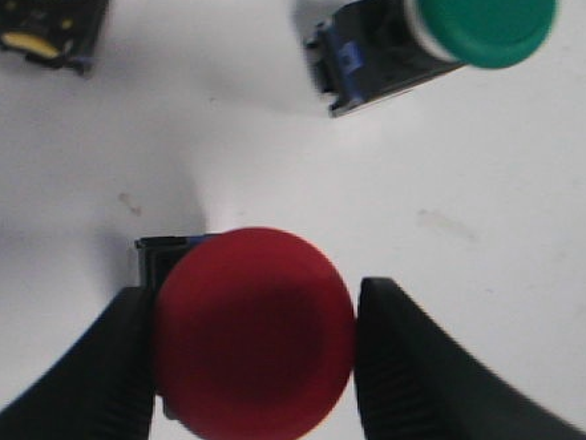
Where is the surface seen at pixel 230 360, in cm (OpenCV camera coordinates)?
(-1.0, 2.3, 10.9)

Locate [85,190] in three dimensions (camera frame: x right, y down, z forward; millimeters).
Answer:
(-65, -9, 203)

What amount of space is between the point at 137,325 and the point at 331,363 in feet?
0.11

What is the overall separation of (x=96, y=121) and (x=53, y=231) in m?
0.04

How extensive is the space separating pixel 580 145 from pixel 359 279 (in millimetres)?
105

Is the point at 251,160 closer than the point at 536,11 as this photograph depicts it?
No

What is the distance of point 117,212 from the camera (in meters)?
0.21

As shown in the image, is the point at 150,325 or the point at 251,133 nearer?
the point at 150,325

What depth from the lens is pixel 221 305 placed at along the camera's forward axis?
109mm

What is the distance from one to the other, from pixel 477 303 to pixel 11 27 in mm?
179

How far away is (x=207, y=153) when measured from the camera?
0.702ft

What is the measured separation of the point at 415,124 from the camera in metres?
0.23

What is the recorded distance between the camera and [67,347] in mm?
203

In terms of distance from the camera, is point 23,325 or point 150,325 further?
point 23,325

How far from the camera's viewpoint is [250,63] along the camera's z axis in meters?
0.22

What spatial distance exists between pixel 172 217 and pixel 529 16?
12.1 cm

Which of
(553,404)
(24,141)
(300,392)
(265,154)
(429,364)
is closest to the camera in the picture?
(429,364)

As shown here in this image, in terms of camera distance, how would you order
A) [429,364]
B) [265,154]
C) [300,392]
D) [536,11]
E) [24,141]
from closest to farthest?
1. [429,364]
2. [300,392]
3. [536,11]
4. [24,141]
5. [265,154]

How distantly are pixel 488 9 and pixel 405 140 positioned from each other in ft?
0.27

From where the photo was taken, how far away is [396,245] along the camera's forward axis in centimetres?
23.3

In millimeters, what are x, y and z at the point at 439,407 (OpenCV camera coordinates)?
(18, 22, 82)

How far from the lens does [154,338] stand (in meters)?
0.11

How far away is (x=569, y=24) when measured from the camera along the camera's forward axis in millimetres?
255
